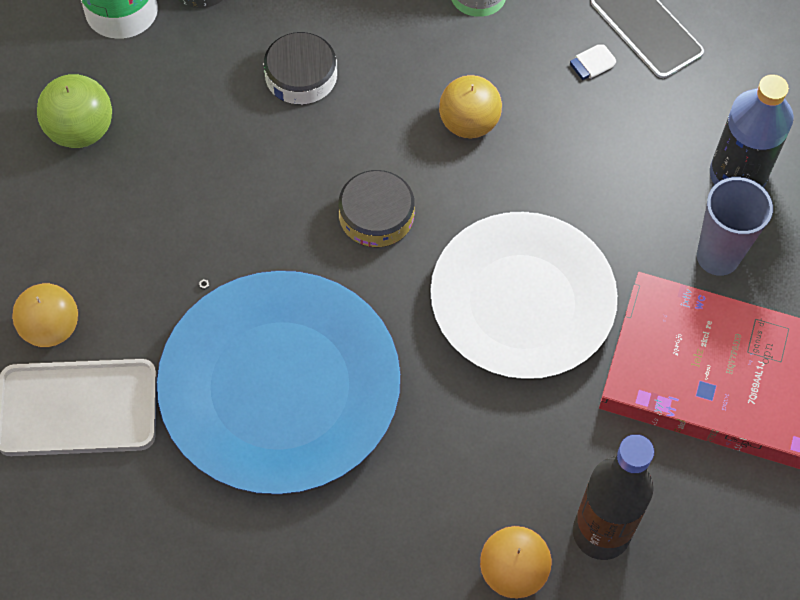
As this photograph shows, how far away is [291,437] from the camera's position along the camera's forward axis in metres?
1.558

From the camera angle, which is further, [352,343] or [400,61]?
[400,61]

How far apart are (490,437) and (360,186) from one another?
0.320 m

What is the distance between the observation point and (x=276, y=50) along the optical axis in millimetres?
1743

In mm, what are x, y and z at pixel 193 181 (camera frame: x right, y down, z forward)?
(-237, -136, 1702)

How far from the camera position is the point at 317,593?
1.488 metres

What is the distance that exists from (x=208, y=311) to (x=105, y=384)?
0.134 m

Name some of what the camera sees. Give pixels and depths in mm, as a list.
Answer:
- plate (278,382): 1586 mm

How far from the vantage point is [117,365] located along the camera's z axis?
1.590 meters

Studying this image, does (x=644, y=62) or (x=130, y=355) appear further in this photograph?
(x=644, y=62)

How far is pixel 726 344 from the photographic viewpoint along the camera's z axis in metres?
1.583

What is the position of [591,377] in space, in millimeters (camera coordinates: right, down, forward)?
(206, 83, 1598)

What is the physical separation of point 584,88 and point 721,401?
433 mm

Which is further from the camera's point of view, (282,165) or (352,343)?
(282,165)

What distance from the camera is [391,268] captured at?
5.429 feet

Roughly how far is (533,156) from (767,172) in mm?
265

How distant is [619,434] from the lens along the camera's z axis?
1.569 m

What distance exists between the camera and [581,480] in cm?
154.5
